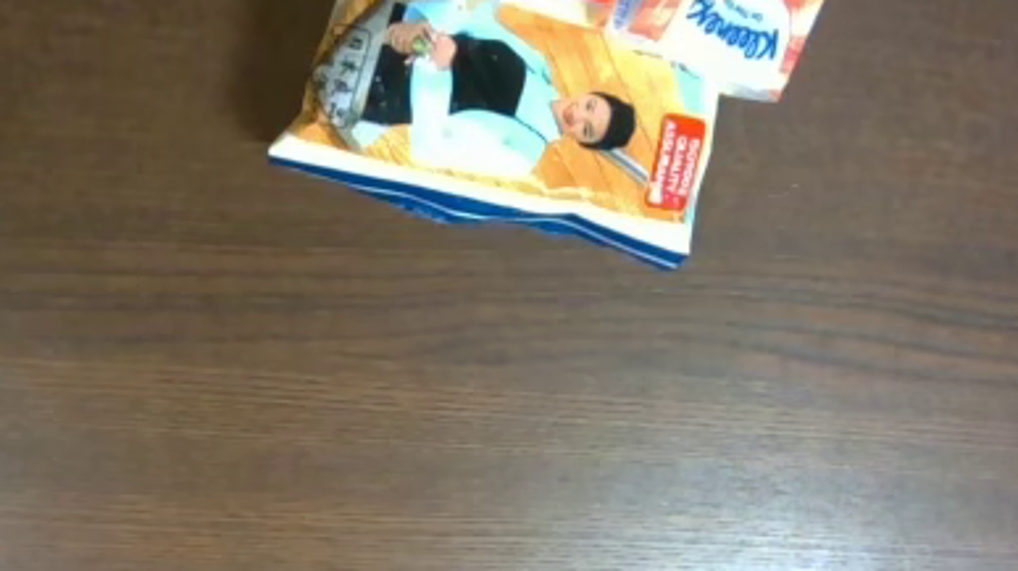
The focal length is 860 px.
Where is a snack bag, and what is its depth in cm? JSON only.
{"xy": [490, 111], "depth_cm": 22.7}
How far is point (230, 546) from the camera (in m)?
0.292
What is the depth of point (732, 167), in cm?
28.7
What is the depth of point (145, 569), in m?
0.290
